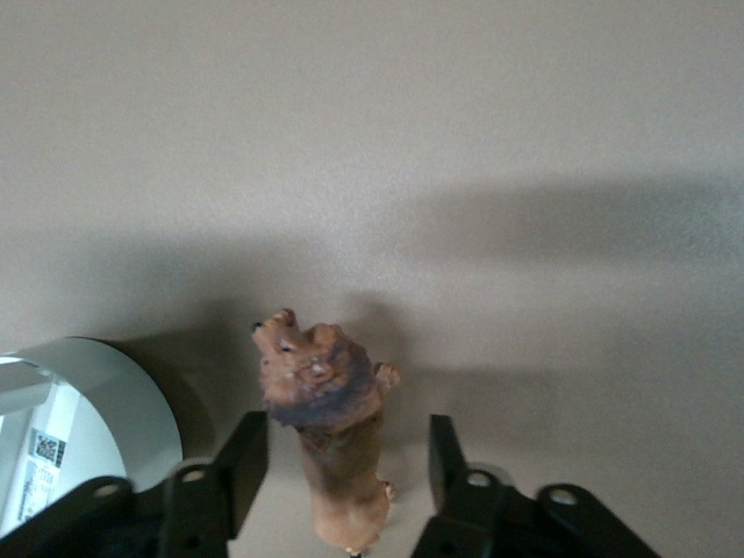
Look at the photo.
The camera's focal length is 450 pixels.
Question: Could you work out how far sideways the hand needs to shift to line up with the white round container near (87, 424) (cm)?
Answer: 11.7cm to the left.

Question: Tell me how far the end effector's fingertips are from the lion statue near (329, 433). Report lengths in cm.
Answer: About 2.7cm.

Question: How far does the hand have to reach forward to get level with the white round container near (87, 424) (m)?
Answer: The white round container near (87, 424): 0.032m.

